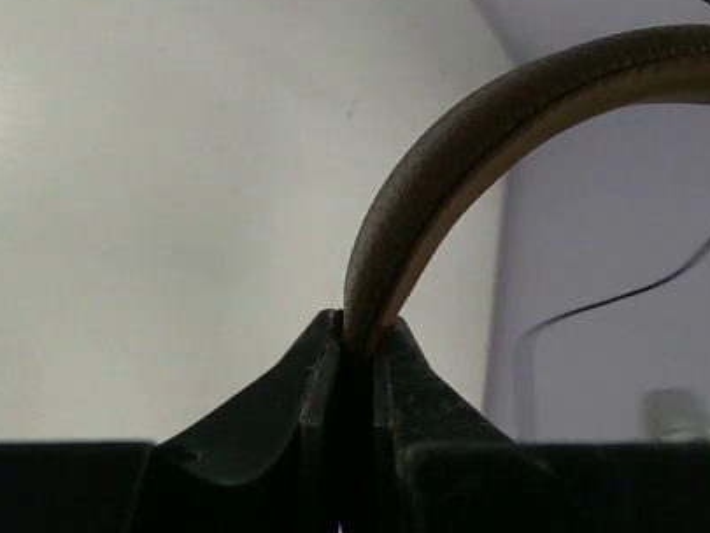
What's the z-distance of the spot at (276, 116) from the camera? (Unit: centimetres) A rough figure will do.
41 centimetres

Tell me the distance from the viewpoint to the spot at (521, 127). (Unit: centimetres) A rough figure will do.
12 centimetres

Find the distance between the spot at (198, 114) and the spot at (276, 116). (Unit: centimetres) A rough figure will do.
7 centimetres

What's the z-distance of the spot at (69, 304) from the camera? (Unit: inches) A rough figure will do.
11 inches

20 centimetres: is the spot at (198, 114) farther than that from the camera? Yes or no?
yes

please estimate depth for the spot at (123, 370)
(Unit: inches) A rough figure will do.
12 inches

